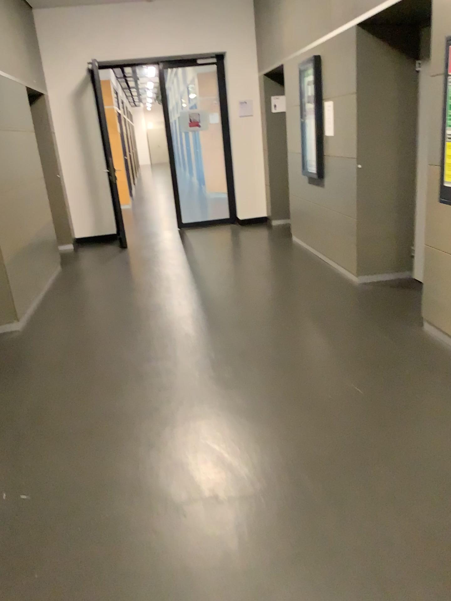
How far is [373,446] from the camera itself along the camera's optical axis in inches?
89.1

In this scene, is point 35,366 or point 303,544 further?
point 35,366

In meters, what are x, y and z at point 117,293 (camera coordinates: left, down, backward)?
(1.05, 0.00, -4.89)

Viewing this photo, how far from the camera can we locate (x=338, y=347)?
130 inches

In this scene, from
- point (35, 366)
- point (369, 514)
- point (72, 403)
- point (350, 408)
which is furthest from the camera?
point (35, 366)

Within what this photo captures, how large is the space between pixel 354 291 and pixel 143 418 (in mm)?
2421

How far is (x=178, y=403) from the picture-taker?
2.80 m

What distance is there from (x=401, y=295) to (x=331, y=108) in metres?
1.83

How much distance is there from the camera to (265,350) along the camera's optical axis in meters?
3.38

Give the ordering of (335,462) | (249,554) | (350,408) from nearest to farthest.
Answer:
(249,554), (335,462), (350,408)

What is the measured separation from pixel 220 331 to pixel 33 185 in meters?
2.52

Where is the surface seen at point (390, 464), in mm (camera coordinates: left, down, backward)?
(-708, 732, -2131)

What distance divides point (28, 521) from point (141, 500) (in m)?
0.45

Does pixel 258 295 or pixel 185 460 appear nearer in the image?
pixel 185 460

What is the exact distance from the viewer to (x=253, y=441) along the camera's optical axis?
7.83 feet

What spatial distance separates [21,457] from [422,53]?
3474 mm

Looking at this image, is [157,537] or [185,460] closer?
[157,537]

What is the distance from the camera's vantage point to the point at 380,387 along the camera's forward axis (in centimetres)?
277

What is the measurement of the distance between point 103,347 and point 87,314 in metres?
0.82

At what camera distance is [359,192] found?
422cm

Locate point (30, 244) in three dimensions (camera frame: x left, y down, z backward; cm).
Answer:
(180, -46, -462)

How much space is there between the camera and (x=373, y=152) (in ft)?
13.5

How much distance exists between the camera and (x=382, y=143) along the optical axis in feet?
13.4
